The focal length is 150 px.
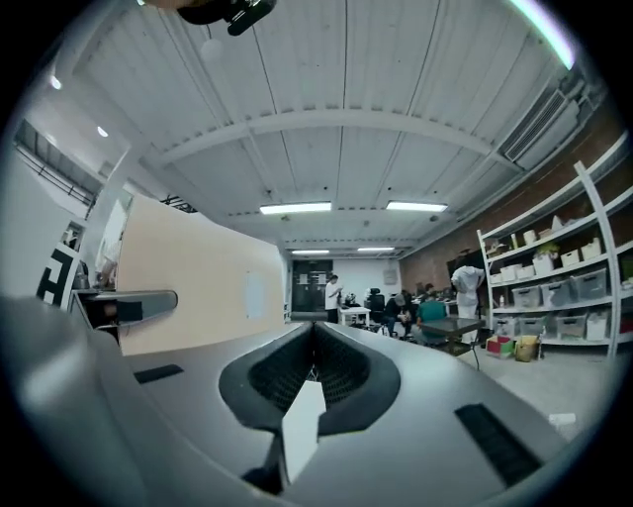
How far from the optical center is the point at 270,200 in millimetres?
3002

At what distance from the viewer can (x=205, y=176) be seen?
2.18m

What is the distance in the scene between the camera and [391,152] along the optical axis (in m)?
1.81

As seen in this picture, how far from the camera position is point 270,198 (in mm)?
2946

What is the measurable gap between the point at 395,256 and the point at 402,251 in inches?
14.43

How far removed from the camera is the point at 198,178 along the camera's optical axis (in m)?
2.19

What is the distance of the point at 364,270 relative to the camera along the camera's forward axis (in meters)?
5.37

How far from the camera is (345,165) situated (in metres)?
2.14

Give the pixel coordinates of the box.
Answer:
[559, 293]

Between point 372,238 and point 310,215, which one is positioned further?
point 372,238

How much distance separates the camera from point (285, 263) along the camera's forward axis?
5432 millimetres

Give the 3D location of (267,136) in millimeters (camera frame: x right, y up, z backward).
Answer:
(-620, 1474, -1630)

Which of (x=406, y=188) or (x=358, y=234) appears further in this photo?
(x=358, y=234)

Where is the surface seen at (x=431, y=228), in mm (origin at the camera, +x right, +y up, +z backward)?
(3742, 672, -4068)

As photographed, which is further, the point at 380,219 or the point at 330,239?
the point at 330,239

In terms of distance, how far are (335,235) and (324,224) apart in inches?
33.78

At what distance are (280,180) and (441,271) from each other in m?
5.15

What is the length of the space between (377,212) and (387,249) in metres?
2.23
